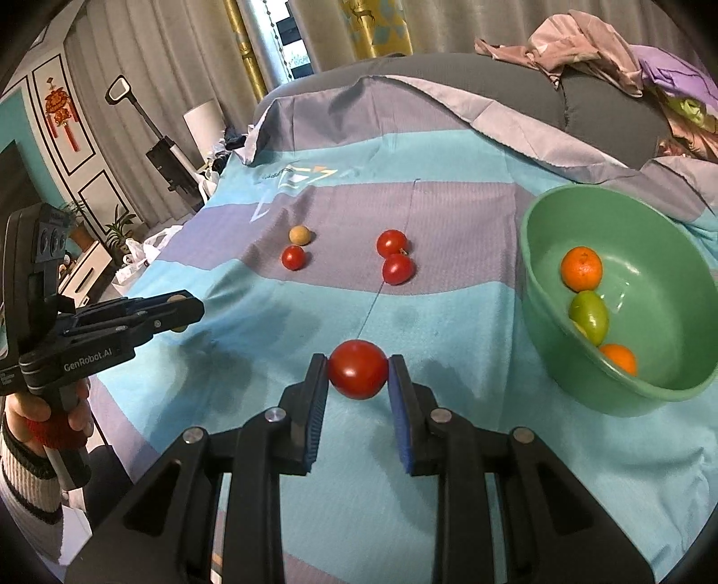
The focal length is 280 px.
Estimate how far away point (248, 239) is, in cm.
38.2
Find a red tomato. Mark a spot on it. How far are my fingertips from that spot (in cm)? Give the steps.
Where the fingertips would meet: pixel (362, 370), depth ≈ 12.9 cm
Red tomato: pixel (357, 369), depth ≈ 11.1 cm
Forward = object depth - fingertip depth = 11.1 - 12.9 = -1.8 cm
Right of the fingertips ≈ -0.2 cm
Down from the fingertips ≈ -0.5 cm
Total distance = √(forward² + right² + down²) = √((-1.8)² + (-0.2)² + (-0.5)²) = 1.9 cm
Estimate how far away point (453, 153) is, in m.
0.418
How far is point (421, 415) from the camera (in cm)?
7.9
